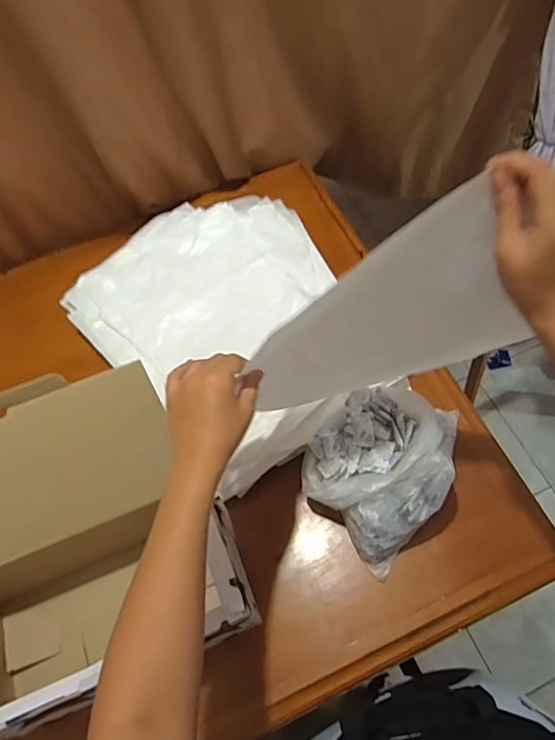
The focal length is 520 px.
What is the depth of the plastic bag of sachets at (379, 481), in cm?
62.6
